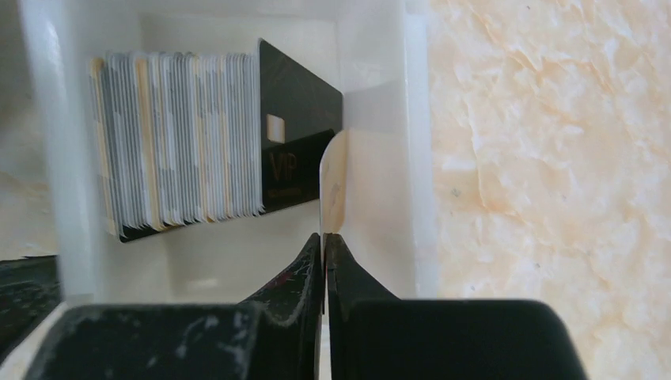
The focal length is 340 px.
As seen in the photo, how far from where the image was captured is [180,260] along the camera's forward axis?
17.8 cm

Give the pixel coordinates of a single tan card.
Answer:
[334, 182]

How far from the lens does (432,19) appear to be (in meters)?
0.204

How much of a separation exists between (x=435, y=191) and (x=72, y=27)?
18.7 centimetres

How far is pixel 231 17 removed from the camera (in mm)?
175

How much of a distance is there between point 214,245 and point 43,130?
0.101m

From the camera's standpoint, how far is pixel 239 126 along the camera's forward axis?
0.110 meters

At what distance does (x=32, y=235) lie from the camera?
0.525ft

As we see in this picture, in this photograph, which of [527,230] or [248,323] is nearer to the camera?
[248,323]

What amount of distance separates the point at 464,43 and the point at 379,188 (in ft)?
0.417

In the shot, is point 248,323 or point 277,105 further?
point 277,105

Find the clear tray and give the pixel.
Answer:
(55,142)

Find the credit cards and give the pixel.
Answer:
(182, 166)

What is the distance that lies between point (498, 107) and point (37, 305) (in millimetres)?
246

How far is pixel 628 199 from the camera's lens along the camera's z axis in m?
0.259

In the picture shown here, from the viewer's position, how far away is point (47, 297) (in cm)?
10.2

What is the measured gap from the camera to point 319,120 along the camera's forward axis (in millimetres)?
152

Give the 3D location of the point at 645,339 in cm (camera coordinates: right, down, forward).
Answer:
(25.2, 12.0, 27.6)

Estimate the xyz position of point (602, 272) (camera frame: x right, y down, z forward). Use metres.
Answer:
(0.204, 0.061, 0.258)

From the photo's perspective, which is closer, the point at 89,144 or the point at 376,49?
the point at 89,144
